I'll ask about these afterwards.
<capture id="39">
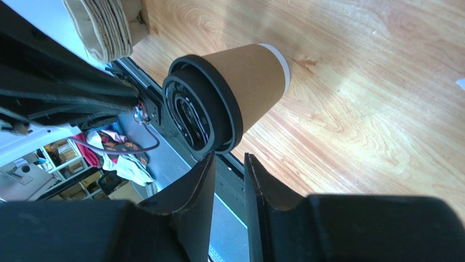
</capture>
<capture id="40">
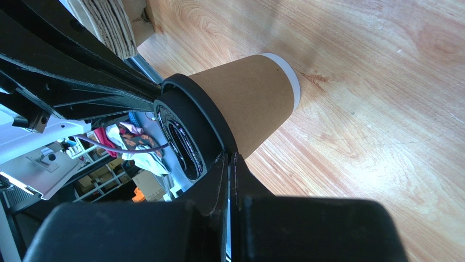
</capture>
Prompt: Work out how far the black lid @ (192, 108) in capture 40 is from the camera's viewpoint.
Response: 141mm

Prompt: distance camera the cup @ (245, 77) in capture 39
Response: 182mm

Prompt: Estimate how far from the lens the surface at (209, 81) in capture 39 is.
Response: 171mm

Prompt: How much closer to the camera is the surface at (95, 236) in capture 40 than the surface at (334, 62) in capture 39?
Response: 160mm

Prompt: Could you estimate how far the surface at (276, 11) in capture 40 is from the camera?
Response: 176mm

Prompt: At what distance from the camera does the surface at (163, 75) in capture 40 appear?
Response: 443mm

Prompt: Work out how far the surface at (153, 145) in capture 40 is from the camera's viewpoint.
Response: 831mm

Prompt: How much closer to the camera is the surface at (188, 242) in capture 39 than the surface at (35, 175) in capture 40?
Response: 776mm

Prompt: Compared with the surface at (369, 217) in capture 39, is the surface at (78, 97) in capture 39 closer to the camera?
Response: no

